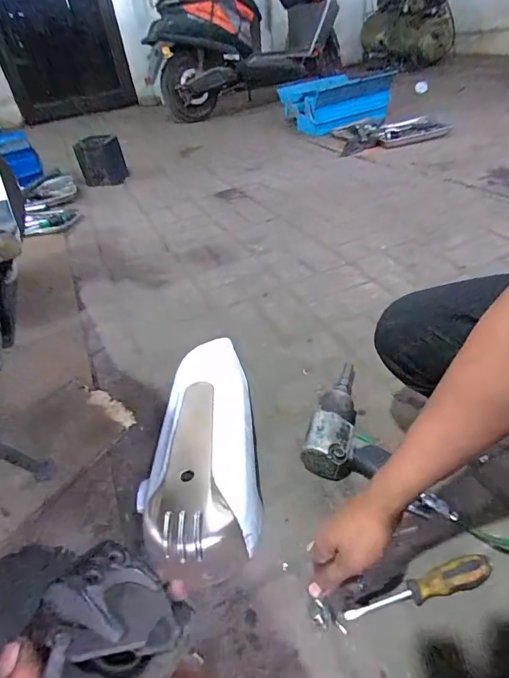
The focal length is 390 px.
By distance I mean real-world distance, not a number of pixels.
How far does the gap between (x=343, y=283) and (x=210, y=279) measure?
0.378 meters

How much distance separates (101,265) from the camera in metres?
1.235

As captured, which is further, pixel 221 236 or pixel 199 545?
pixel 221 236

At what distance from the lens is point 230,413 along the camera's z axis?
75.1cm

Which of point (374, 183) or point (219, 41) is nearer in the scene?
point (374, 183)

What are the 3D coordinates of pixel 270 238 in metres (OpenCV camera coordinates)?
(0.054, -0.338, 1.313)

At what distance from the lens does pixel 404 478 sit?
0.391 m

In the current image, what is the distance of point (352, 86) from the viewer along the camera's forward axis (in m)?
2.239

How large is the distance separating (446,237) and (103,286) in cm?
102.0

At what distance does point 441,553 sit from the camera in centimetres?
53.4

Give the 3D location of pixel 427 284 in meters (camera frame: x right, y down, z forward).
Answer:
(0.455, -0.143, 1.027)

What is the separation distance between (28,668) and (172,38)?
8.692 ft

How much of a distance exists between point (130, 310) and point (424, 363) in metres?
0.794

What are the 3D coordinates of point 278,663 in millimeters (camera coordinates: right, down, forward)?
(28, 385, 465)

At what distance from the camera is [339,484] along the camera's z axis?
2.059 ft

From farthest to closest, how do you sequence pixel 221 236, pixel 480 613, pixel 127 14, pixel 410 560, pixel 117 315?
pixel 127 14, pixel 221 236, pixel 117 315, pixel 410 560, pixel 480 613

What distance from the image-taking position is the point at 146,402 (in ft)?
2.628

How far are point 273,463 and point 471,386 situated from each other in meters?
0.390

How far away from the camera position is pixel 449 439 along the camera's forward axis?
37.7 centimetres

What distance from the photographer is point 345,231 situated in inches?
50.80

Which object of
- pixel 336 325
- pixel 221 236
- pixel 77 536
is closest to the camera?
pixel 77 536

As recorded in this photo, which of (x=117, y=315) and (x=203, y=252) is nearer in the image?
(x=117, y=315)

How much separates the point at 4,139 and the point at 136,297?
1118 millimetres
